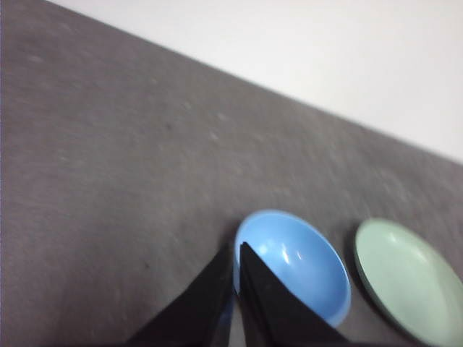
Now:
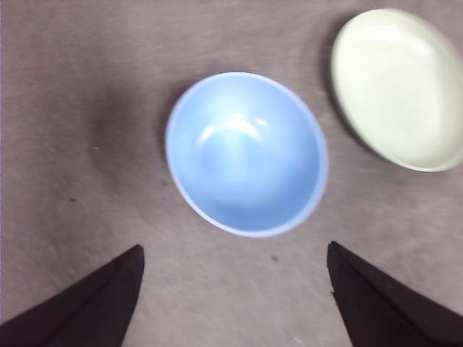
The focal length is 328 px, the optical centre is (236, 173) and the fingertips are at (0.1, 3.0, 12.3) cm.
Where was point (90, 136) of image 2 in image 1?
[176, 233]
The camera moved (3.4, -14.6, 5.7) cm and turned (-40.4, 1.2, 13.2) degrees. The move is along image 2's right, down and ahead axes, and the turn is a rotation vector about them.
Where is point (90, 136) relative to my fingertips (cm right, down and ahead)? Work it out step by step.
Same point in image 1: (176, 233)
Lens distortion: small
Without the rotation = (176, 233) rotated by (40.4, -1.2, -13.2) degrees = (148, 2)
Disparity in y = 2 - 136 = -134 px
Pixels from centre = 2 - 173 = -171 px
Depth = (focal length × move down - pixels from centre × move ahead) / disparity = (328 × (-14.6) - (-171) × 5.7) / (-134) = (-4788.8 - (-974.7)) / (-134) = -3814.1 / (-134) = 28.5 cm
Right of the camera = (x - centre x) × depth / focal length = (90 - 236) × 28.5 / 328 = -12.7 cm
Down from the camera = (y - centre y) × depth / focal length = (136 - 173) × 28.5 / 328 = -3.2 cm
From the fingertips = (right, down, depth) - fingertips = (-12.7, -3.2, 28.5) - (0.1, 3.0, 12.3) = (-12.8, -6.2, 16.2) cm
If I closed now, would that point be between the fingertips? no
